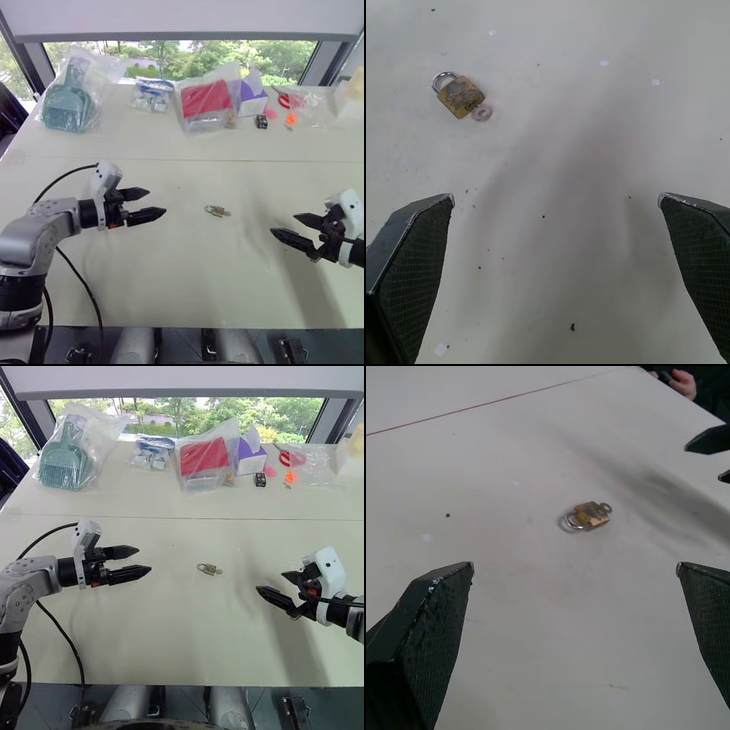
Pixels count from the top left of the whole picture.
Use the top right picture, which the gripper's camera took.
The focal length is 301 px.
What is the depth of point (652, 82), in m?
0.164
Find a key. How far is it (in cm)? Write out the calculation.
Pixel: (481, 113)
Opposite edges: (474, 120), (490, 106)
Span in pixels = √((490 − 474)² + (120 − 106)²) = 21 px
True span ≈ 1.2 cm
Distance = focal length × true span ÷ span in pixels = 301 × 1.2 ÷ 21 = 17.2 cm
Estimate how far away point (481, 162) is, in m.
0.156
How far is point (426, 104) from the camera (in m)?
0.181
